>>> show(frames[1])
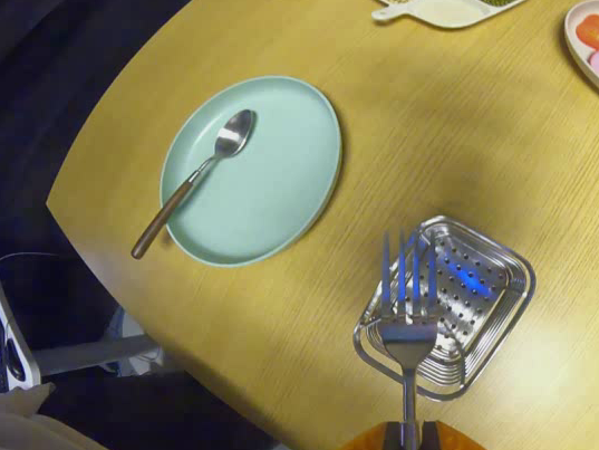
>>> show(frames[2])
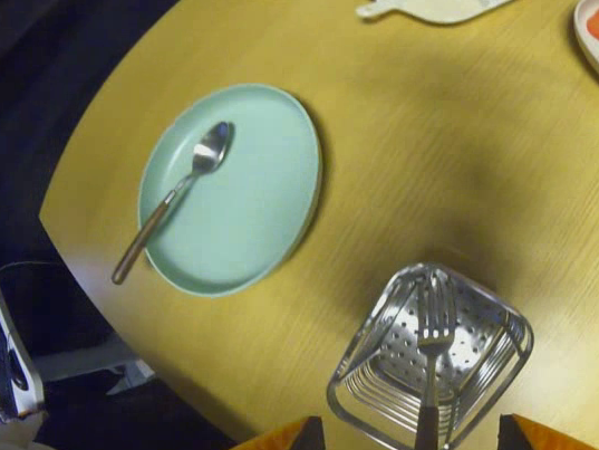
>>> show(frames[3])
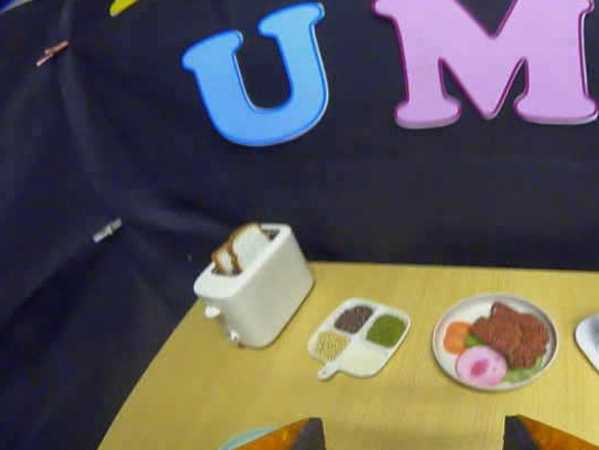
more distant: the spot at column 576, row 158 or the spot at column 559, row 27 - the spot at column 576, row 158
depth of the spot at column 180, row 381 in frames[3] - 26.1 inches
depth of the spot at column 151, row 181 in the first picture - 16.8 inches
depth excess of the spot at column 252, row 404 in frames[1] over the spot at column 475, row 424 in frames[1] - 3.5 inches
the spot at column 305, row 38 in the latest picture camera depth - 22.8 inches
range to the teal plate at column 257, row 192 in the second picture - 12.3 inches
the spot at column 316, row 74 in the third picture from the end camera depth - 14.1 inches
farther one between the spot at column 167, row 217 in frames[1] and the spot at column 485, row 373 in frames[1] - the spot at column 167, row 217 in frames[1]
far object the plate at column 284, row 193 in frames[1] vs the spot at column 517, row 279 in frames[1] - the plate at column 284, row 193 in frames[1]
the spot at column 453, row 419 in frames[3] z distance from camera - 15.6 inches
